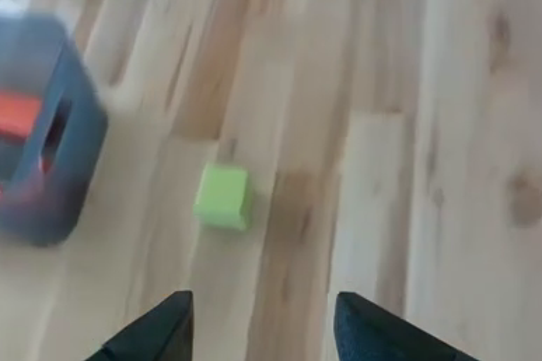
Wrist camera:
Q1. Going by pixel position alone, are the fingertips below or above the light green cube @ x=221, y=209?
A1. below

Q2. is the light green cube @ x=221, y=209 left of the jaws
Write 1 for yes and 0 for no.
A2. 1

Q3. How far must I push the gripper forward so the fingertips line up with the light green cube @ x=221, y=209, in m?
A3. 0.164

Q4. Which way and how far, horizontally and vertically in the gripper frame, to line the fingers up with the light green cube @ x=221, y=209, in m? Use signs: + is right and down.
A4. [-0.016, 0.022]

